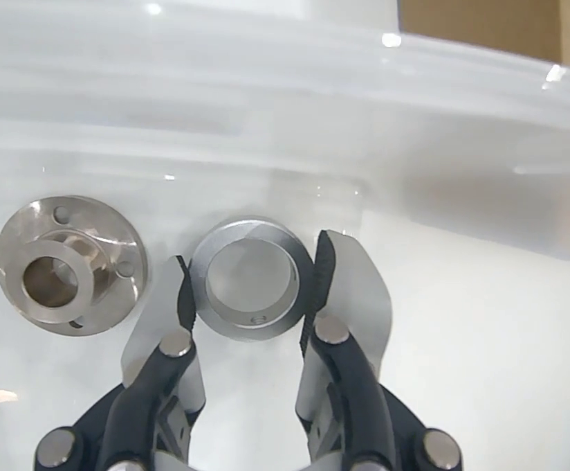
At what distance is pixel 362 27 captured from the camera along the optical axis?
13.6 centimetres

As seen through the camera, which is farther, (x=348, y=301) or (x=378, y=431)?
(x=348, y=301)

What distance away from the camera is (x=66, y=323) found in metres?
0.131

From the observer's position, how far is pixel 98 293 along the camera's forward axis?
12.3 centimetres

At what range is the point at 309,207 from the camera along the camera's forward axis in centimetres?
14.6

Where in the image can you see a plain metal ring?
[251,277]

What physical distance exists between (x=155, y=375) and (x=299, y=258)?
0.063 m

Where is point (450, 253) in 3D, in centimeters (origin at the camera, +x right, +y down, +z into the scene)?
(7.9, 1.0, 16.3)

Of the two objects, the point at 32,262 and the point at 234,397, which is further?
the point at 234,397

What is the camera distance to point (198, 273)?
0.119 meters

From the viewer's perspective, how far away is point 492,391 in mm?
186

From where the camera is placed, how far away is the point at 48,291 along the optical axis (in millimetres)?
121

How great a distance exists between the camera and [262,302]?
0.486 ft

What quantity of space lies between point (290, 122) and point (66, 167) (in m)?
0.092

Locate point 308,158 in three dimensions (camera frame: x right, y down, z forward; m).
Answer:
(0.009, -0.031, 0.142)

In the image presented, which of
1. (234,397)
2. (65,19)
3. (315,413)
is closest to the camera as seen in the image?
(315,413)

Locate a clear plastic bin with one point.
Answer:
(531, 87)

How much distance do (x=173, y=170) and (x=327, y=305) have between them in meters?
0.084

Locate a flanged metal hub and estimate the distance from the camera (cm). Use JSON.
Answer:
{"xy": [70, 273], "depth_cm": 12.3}

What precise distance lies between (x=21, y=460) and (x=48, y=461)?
0.137 meters
